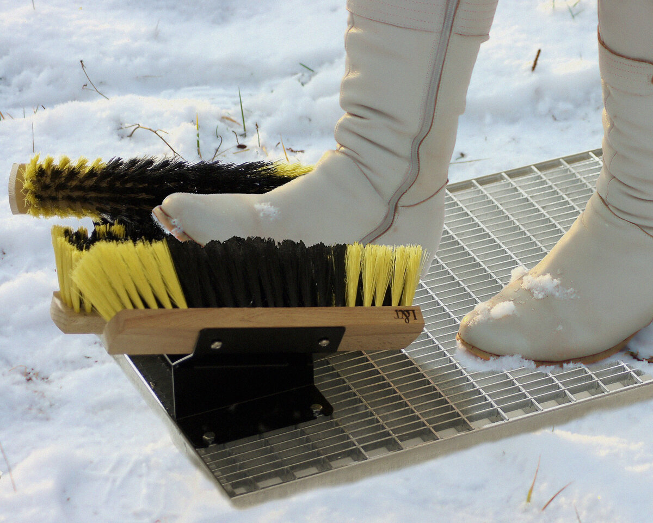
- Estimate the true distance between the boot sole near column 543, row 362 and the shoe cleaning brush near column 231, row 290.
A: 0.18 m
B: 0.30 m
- B
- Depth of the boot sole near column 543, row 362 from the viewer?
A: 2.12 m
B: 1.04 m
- B
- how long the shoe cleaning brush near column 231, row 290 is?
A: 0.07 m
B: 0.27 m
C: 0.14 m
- B
